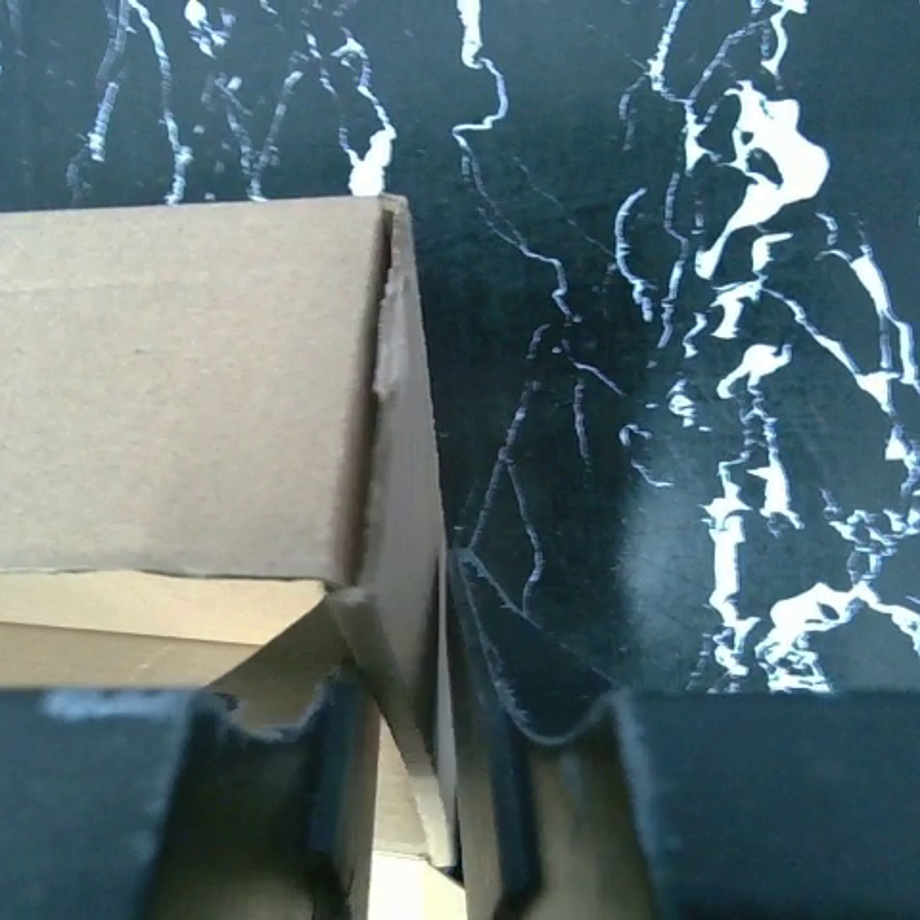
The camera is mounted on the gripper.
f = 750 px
Q: Which way is the cardboard @ (119, 445) from the fingertips, left or right, and how far?
[A] 3.4 cm to the left
[B] 3.4 cm to the right
A: [A]
